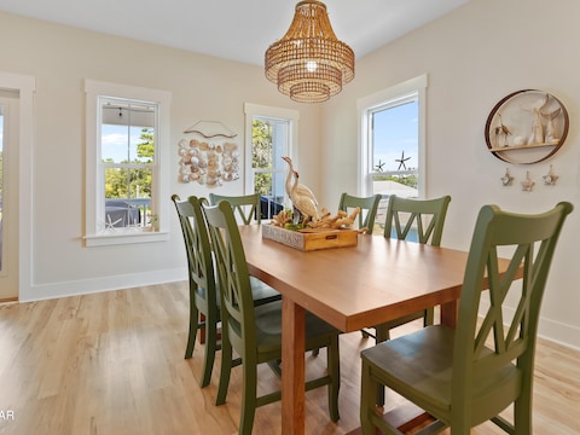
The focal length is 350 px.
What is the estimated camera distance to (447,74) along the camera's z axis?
120 inches

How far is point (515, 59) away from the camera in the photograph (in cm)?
252

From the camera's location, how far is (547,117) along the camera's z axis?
7.59 ft

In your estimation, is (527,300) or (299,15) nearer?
(527,300)

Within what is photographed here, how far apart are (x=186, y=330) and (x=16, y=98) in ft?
9.00

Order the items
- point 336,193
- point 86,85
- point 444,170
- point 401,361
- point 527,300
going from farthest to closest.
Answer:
1. point 336,193
2. point 86,85
3. point 444,170
4. point 401,361
5. point 527,300

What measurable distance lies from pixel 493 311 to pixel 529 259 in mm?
202

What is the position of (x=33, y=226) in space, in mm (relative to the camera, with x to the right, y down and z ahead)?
(-2384, 85, 3582)

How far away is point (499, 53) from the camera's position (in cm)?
262

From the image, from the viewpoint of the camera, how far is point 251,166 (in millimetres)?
4519

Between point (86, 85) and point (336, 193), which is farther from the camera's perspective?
point (336, 193)

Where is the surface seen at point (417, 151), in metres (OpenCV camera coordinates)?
(1.29, -0.67, 3.43)

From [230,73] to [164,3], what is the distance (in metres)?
1.27

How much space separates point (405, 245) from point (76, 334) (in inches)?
96.2

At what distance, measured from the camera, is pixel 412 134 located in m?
3.51

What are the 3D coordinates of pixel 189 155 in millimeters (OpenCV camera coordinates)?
(-1130, -711, 4161)

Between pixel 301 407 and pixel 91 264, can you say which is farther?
pixel 91 264

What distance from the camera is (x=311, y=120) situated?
487 cm

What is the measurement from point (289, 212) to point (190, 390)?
113 cm

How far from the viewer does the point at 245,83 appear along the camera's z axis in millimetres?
4456

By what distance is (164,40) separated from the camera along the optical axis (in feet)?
12.8

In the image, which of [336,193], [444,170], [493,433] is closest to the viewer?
[493,433]

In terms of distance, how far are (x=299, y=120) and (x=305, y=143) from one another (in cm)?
31
